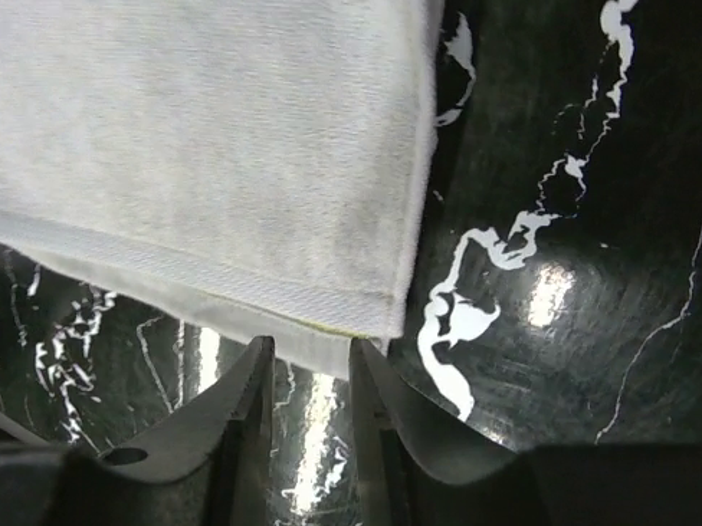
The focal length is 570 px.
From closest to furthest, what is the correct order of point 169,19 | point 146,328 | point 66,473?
point 66,473, point 169,19, point 146,328

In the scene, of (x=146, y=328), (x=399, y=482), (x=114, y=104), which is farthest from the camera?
(x=146, y=328)

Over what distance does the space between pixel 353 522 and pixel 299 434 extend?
0.163 ft

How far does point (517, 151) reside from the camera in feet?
0.53

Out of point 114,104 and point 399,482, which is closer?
point 399,482

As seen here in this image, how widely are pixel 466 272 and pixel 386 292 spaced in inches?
1.08

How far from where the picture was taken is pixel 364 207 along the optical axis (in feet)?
0.60

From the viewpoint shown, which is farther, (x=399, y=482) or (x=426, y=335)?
(x=426, y=335)

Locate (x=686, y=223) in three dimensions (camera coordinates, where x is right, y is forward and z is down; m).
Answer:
(0.088, 0.152, -0.010)

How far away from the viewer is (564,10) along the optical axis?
14.4 cm

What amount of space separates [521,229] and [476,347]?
45 millimetres

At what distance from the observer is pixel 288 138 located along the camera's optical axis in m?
0.18

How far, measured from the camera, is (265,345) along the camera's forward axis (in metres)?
0.14

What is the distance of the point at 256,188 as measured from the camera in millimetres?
195

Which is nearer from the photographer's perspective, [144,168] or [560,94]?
[560,94]

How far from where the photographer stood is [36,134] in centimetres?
23.0

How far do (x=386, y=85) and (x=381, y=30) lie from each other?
15mm

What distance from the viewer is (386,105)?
0.17 metres

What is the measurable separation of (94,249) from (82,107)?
0.06 m

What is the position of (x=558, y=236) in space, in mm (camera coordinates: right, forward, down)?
(60, 167, -8)

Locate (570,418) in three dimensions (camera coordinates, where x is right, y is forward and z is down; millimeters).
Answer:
(72, 189, 52)

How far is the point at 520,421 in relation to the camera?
0.20 m
